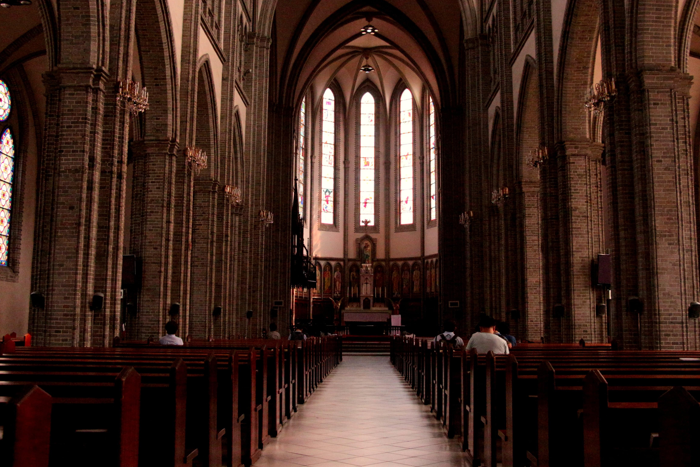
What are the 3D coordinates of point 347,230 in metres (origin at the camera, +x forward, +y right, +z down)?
(45.82, -0.19, -0.19)

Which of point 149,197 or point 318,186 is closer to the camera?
point 149,197

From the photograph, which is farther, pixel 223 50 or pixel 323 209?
pixel 323 209

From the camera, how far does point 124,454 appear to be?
2901 millimetres

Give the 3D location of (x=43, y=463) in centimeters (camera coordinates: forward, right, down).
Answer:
(198, -89, 66)

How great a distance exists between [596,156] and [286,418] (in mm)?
9660

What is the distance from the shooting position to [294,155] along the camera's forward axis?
3904 centimetres

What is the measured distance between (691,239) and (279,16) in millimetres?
25329

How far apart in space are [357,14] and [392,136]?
11.7 meters

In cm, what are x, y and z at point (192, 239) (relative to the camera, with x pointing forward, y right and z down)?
(1936, -449, 17)

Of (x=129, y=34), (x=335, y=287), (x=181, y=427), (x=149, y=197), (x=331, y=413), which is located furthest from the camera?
(x=335, y=287)

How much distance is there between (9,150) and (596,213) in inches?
722

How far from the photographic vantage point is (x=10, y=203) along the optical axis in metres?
22.2

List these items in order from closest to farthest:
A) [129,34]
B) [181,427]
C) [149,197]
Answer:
1. [181,427]
2. [129,34]
3. [149,197]

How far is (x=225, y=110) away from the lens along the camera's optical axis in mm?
20815

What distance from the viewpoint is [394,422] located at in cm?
922

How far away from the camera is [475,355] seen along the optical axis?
6636mm

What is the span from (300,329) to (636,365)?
28224 millimetres

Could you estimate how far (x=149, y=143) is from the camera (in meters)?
15.3

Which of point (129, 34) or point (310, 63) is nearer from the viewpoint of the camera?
point (129, 34)

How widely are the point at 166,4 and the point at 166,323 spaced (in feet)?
22.7

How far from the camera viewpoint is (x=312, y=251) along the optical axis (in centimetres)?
4421

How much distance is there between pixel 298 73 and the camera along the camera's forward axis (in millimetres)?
34805
